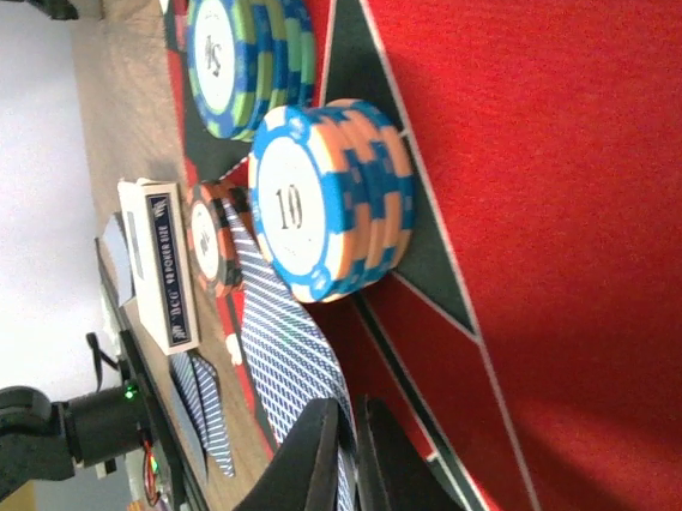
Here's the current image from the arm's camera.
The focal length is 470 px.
Looking at this photo, is pixel (38, 290) or pixel (586, 434) farther from where the picture was taken?
Answer: pixel (38, 290)
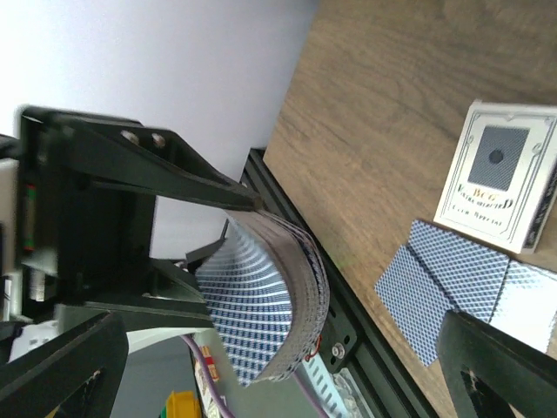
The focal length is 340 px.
Looking at this photo, is pixel (224, 187) or pixel (97, 320) farther from where the picture was taken?
Answer: pixel (224, 187)
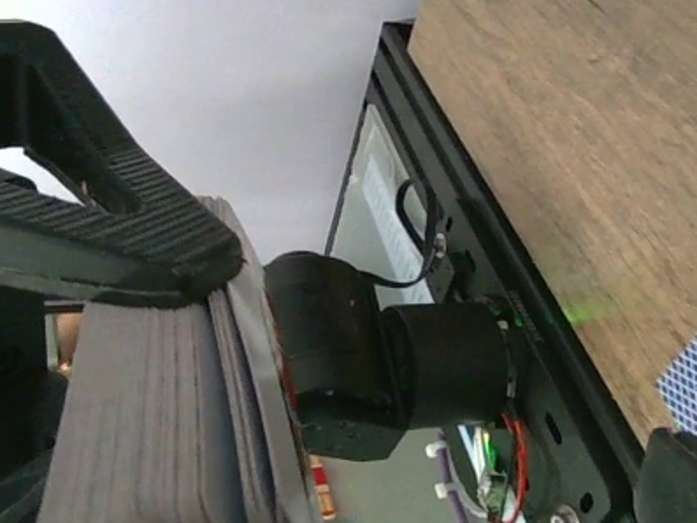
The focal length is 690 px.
Looking at this photo, is pixel (162, 339) or pixel (292, 239) farther from where the picture was taken?
Answer: pixel (292, 239)
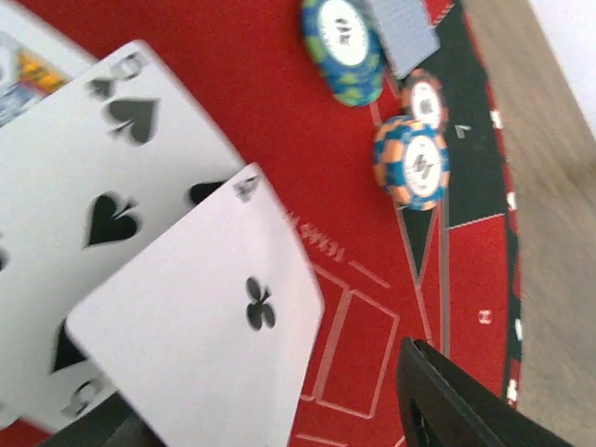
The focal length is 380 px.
Looking at this photo, is pixel (165, 110) or pixel (503, 162) farther from where the picture was taken?
Answer: pixel (503, 162)
